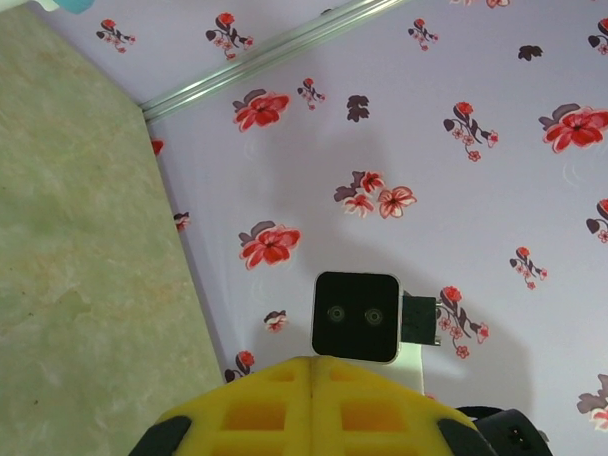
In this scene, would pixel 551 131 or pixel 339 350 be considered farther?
pixel 551 131

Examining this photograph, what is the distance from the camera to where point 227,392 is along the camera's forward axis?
7.2 centimetres

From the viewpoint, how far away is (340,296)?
189mm

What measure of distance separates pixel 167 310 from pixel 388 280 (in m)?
0.440

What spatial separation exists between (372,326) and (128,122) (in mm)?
658

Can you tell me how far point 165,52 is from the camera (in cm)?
71.5

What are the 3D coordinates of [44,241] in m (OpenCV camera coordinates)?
(-0.252, 0.013, 0.380)

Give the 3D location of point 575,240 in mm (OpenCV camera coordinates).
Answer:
(452, 21, 645)

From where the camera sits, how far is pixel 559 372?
60.9 cm

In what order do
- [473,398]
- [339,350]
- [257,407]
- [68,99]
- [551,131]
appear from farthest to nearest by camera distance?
[551,131] > [473,398] > [68,99] > [339,350] > [257,407]

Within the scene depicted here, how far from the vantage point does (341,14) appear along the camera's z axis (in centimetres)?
78.0

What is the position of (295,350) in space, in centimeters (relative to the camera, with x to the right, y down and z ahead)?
(-1.5, 21.5, 68.8)

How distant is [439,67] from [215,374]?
2.236 feet

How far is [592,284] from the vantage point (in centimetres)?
62.6

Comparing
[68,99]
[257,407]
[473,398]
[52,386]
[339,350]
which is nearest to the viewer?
[257,407]

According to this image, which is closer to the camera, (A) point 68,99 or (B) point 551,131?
(A) point 68,99

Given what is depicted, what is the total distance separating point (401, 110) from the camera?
2.444 feet

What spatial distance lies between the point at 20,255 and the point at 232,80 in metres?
0.577

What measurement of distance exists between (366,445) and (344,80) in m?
0.792

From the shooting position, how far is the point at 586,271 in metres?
0.632

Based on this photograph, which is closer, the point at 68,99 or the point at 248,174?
the point at 68,99

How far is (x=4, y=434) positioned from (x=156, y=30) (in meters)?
0.623

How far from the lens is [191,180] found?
0.790 meters
